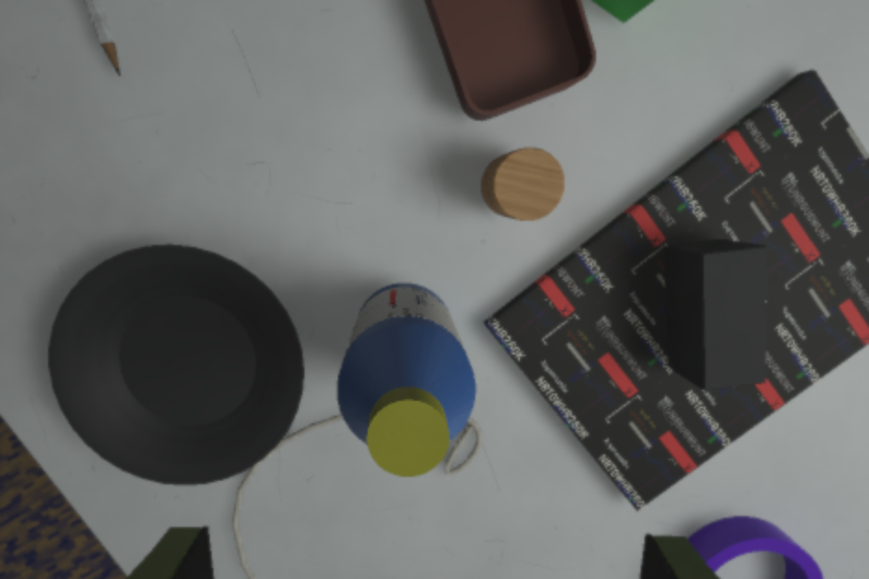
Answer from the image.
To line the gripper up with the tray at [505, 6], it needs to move 2 inches right.
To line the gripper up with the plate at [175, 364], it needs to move 6 inches left.
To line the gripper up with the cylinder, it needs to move 2 inches right.
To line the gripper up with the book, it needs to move 10 inches right.
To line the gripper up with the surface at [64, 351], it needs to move 9 inches left.
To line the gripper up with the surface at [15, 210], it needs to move 10 inches left.
